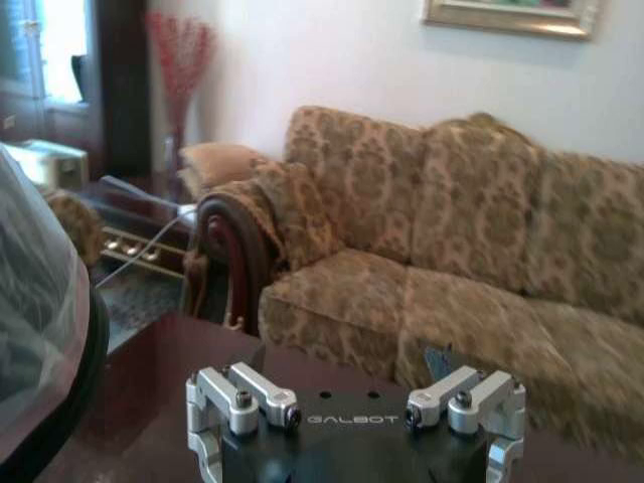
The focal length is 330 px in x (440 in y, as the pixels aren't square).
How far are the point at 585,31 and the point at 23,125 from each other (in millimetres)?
3369

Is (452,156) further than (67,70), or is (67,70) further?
(67,70)

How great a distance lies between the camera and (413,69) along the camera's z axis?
1890mm

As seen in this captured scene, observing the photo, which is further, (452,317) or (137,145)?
(137,145)

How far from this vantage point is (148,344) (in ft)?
2.555

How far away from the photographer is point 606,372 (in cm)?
108.4

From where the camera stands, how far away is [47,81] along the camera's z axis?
81.68 inches

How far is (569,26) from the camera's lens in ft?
5.420

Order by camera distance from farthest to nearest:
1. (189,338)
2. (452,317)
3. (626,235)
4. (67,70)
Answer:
(67,70) > (626,235) > (452,317) > (189,338)

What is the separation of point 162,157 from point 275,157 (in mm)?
927

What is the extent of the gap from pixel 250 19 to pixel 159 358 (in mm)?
1850

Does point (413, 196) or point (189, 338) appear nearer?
point (189, 338)

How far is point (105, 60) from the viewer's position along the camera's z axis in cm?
197.2

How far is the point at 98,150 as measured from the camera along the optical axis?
204.1 cm

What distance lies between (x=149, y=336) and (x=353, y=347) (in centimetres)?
67.3

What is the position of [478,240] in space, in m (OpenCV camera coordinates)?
(0.757, -0.021, 1.623)

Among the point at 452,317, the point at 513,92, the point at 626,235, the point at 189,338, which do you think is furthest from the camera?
the point at 513,92

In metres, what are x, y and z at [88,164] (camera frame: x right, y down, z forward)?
(-1.529, -0.395, 2.083)

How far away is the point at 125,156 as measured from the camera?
7.223 feet

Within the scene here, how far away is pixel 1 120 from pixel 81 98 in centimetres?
66.2

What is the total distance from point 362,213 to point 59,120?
2.014 m

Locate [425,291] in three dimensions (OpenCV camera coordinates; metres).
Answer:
(0.430, 0.145, 1.421)

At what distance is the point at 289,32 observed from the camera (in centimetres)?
202.6
